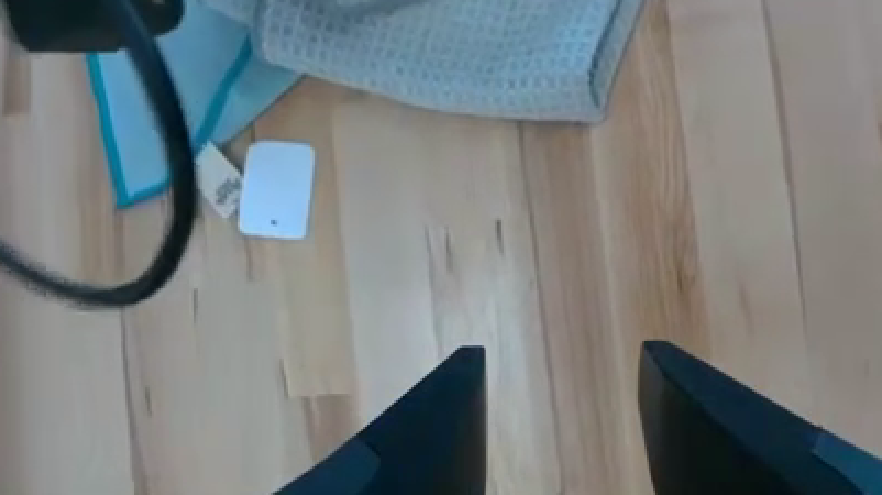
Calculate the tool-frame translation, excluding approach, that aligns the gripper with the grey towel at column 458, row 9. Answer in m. Left: 0.029 m, up: 0.048 m.
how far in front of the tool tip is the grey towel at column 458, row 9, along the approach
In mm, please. 285 mm.
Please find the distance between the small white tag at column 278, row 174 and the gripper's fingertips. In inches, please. 11.6 in.
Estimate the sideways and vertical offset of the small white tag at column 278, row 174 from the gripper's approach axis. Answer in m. Left: 0.123 m, down: 0.034 m.
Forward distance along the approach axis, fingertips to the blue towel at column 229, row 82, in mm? 288 mm.
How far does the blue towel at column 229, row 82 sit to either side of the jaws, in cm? Left: 15.1 cm.
